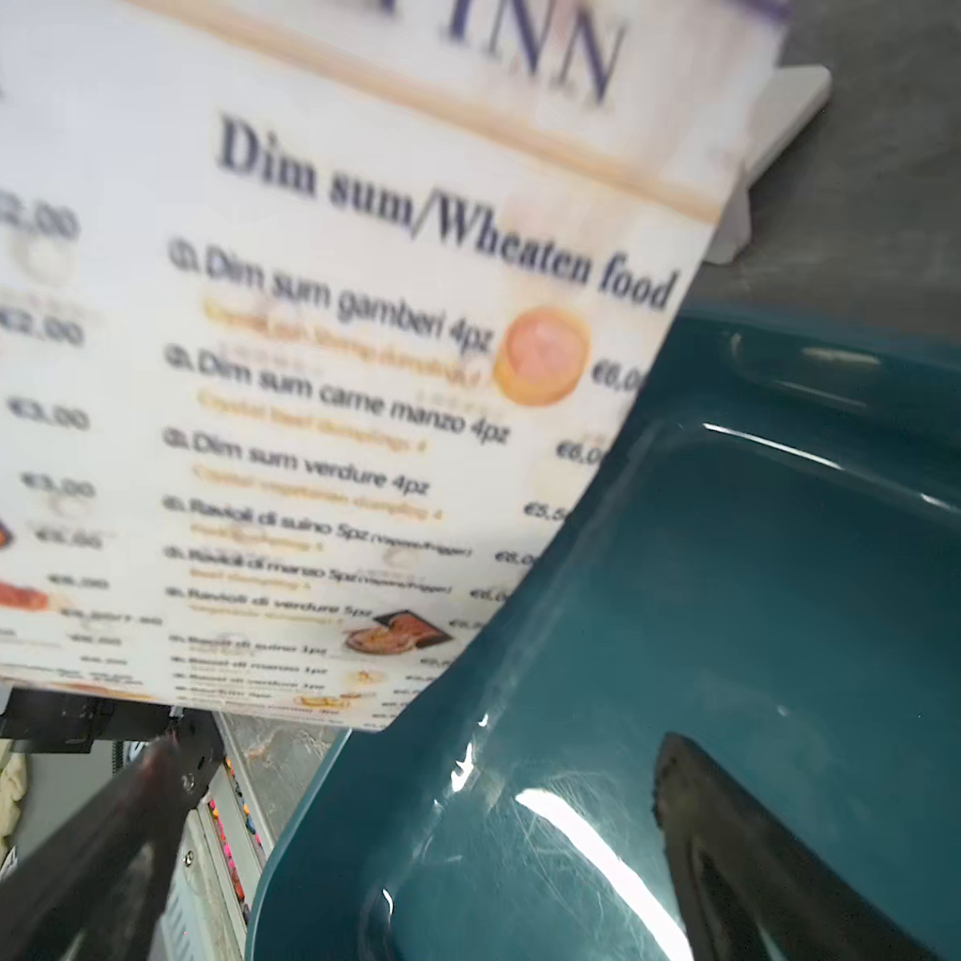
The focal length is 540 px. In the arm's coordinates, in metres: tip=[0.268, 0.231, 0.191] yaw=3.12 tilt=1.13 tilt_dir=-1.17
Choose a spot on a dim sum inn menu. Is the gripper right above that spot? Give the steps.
Dim sum inn menu: pixel (158, 318)
Spot straight below the gripper: (712, 785)
Gap right in the image ≈ 0.013 m, after correcting for the viewing angle (in raw pixels, the point is left of the landing spot)
Gap up in the image ≈ 0.045 m
Image right, in the arm's axes = (cos(yaw), sin(yaw)) = (cos(3.12), sin(3.12)) = (-1.000, 0.022)
Image up, in the arm's axes = (-sin(yaw), cos(yaw)) = (-0.022, -1.000)
Move = gap right × image right + gap up × image up = 0.013 × (-1.000, 0.022) + 0.045 × (-0.022, -1.000) = (-0.014, -0.045) m
Target = tip + move = (0.268, 0.231) + (-0.014, -0.045) = (0.254, 0.186) m
Distance to move = √((-0.014)² + (-0.045)²) = 0.047 m
Lined up (within 0.02 m)? 0.047 ≥ 0.02, so no
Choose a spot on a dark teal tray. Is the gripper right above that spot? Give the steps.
Dark teal tray: pixel (857, 575)
Spot straight below the gripper: (712, 785)
Gap right in the image ≈ 0.067 m
Gap up in the image ≈ 0.064 m
Image right, in the arm's axes = (cos(yaw), sin(yaw)) = (cos(3.12), sin(3.12)) = (-1.000, 0.022)
Image up, in the arm's axes = (-sin(yaw), cos(yaw)) = (-0.022, -1.000)
Move = gap right × image right + gap up × image up = 0.067 × (-1.000, 0.022) + 0.064 × (-0.022, -1.000) = (-0.068, -0.063) m
Target = tip + move = (0.268, 0.231) + (-0.068, -0.063) = (0.200, 0.168) m
Distance to move = √((-0.068)² + (-0.063)²) = 0.093 m
Lined up (within 0.02 m)? 0.093 ≥ 0.02, so no
